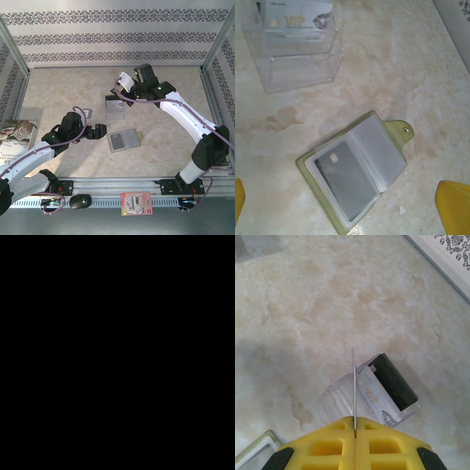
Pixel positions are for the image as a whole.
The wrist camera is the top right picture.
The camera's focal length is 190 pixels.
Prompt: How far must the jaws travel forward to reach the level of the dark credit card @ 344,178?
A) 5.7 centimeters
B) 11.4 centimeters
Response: B

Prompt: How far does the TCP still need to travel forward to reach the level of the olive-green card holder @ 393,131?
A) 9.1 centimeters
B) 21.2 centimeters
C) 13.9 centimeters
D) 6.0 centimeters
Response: B

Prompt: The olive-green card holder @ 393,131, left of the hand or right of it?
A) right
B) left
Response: A

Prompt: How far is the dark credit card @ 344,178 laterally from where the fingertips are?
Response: right by 0.6 centimeters

